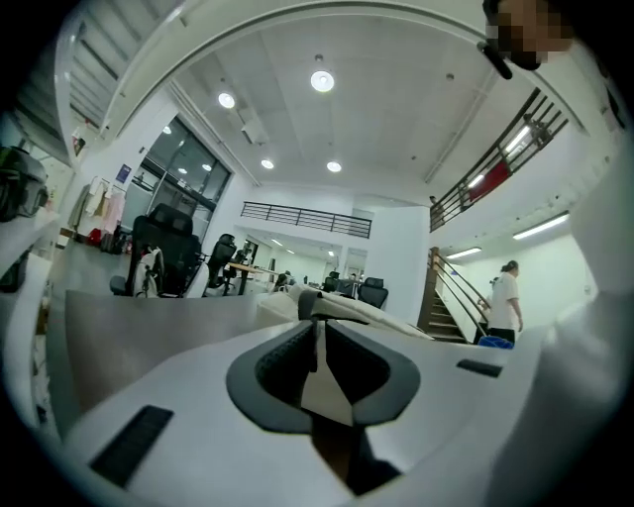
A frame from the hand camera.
Question: the spot at x=403, y=158 or the spot at x=437, y=233 nearer to camera
Answer: the spot at x=437, y=233

Question: is the spot at x=247, y=169 further away than 8 meters from cam
Answer: no

Question: Which has the lower depth value, the spot at x=405, y=280 or the spot at x=210, y=216?
Answer: the spot at x=405, y=280

